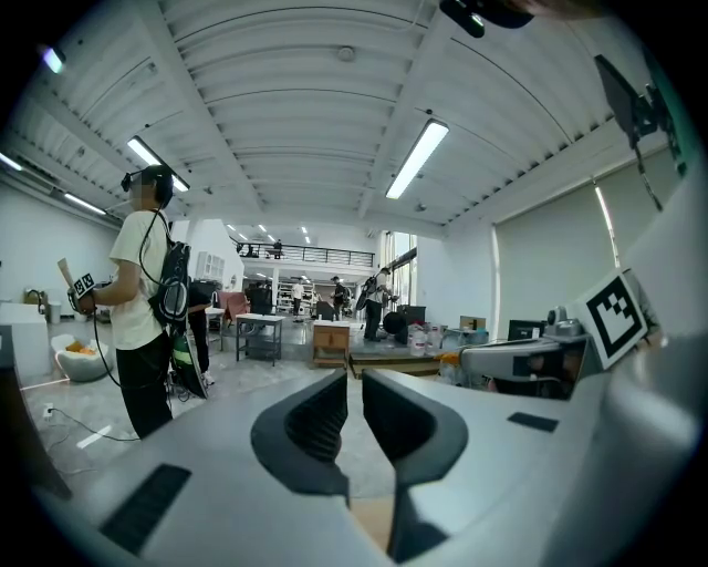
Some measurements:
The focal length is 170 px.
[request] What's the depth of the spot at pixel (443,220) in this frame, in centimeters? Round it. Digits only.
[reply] 325
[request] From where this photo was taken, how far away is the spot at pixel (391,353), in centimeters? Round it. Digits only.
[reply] 308
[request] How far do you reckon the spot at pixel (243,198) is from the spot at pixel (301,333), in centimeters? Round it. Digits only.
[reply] 325
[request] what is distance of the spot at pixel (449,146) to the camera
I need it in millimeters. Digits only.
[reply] 1458
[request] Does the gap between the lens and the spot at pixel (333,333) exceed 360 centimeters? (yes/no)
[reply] no
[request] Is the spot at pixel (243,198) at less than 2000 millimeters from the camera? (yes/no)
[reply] no
